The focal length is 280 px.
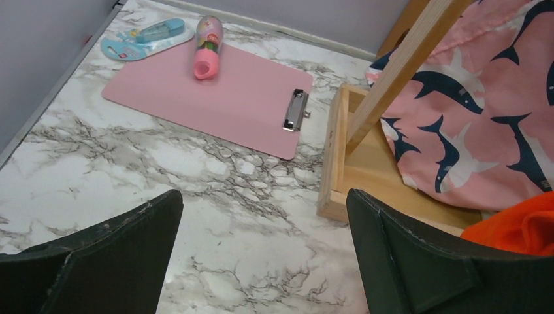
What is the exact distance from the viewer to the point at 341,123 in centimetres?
44.0

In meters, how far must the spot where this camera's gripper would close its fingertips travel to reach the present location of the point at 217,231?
0.236

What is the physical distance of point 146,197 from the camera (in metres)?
0.362

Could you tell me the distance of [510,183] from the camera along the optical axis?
1.300 feet

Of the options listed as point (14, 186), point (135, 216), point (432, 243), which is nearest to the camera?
point (432, 243)

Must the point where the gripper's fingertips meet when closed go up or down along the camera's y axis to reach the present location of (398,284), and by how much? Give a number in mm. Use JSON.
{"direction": "down", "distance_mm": 21}

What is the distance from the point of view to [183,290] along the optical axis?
1.043 feet

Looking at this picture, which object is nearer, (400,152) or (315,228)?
(315,228)

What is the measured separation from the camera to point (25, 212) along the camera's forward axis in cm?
32.0

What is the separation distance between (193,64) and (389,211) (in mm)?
479

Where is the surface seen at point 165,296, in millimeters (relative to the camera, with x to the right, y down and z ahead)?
(-126, 150, 311)

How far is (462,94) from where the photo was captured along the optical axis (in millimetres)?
460

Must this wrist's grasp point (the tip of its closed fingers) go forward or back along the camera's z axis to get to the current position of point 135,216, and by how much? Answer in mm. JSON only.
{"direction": "back", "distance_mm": 48}

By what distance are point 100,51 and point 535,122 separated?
26.83 inches

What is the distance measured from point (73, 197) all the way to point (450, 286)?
1.316ft

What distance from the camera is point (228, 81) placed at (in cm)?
50.1

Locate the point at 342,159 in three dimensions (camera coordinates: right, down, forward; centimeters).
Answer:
(8.8, -0.1, 40.2)

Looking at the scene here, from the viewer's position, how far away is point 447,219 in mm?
452

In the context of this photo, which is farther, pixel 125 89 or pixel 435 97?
pixel 435 97

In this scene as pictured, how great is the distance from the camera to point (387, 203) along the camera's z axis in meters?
0.442

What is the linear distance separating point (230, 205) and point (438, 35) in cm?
30.9

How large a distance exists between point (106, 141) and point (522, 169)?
1.890 ft

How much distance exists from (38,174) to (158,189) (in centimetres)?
14.2

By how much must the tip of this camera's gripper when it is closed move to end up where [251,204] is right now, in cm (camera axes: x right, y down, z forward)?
(-3.2, 4.2, 24.2)

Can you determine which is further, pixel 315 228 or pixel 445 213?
pixel 445 213

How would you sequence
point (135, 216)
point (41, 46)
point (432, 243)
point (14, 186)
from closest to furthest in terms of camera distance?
point (432, 243) → point (135, 216) → point (14, 186) → point (41, 46)

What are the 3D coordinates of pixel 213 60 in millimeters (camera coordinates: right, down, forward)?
(-109, -165, 467)
